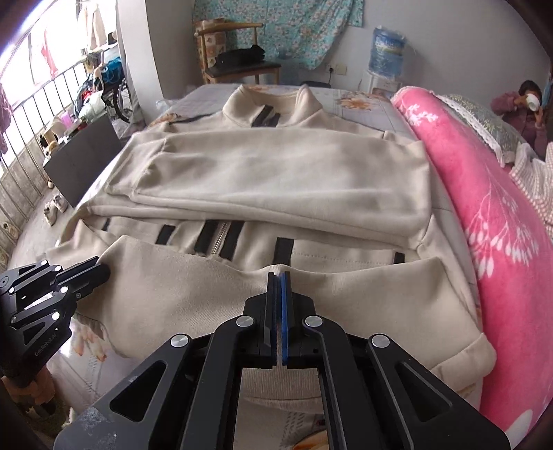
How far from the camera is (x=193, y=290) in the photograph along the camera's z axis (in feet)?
0.386

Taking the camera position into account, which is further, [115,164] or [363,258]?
[115,164]

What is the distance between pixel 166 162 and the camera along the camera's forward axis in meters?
0.228

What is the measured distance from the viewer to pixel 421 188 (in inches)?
7.70

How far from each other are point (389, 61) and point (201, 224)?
1.615m

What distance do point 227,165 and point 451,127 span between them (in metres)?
0.431

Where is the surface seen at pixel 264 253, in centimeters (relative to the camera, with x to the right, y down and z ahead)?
(-1.4, 2.2, 17.5)

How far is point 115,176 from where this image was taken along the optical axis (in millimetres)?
213

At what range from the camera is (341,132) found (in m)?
0.270

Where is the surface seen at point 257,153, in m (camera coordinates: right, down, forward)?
(-0.028, -0.086, 0.237)

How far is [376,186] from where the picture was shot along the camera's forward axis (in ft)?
0.654

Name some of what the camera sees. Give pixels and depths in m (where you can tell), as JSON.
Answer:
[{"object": "rolled pink floral blanket", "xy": [484, 208]}, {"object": "wooden chair", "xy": [242, 71], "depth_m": 0.865}]

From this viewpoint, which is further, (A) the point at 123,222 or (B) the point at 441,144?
(B) the point at 441,144

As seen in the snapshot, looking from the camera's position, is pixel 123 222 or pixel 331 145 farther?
pixel 331 145

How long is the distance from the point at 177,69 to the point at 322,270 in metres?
1.735

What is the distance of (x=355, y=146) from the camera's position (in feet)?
0.810

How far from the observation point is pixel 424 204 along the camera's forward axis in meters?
0.182

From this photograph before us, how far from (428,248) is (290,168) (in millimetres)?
157
